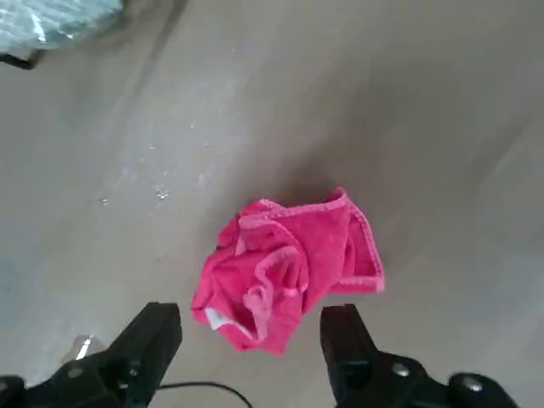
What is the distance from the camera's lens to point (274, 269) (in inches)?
8.19

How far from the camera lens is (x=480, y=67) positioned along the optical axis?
200mm

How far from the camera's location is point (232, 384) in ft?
0.968

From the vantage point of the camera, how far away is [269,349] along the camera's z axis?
0.798 feet

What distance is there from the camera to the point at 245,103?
21.0cm

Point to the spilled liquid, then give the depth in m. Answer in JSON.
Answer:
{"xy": [161, 194], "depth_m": 0.233}

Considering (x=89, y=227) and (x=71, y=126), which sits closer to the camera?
(x=71, y=126)

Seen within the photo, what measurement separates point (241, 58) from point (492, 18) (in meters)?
0.149

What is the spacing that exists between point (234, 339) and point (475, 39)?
0.253 metres

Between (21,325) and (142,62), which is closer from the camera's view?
(142,62)

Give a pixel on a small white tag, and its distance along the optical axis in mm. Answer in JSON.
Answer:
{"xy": [223, 322], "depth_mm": 218}

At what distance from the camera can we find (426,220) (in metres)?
0.236

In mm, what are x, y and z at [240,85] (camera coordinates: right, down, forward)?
(-21, -77, 207)

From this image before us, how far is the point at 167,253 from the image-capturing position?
0.249m

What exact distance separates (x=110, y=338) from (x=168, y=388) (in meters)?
0.071

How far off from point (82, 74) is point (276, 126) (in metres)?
0.127

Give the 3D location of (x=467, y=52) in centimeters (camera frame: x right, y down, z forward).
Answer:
(11.7, -9.4, 19.8)

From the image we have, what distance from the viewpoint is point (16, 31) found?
0.177 m

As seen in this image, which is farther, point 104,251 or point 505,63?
point 104,251
